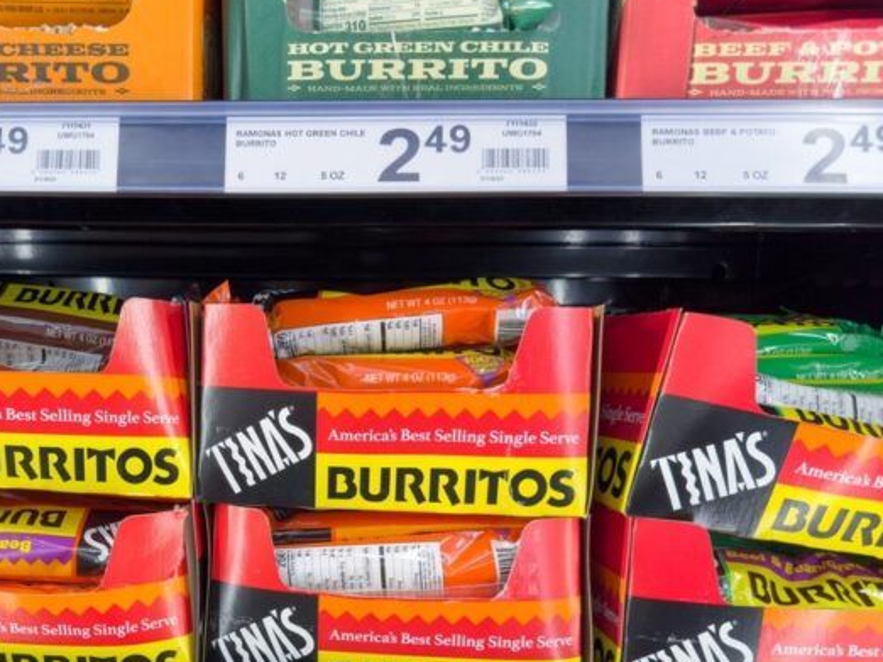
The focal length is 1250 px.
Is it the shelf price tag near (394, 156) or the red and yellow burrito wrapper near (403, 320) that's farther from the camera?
The red and yellow burrito wrapper.
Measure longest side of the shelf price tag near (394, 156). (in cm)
Around 13.9 cm.
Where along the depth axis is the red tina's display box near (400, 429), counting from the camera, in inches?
Around 21.6 in.
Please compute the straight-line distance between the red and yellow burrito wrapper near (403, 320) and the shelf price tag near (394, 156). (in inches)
Around 4.2 in.
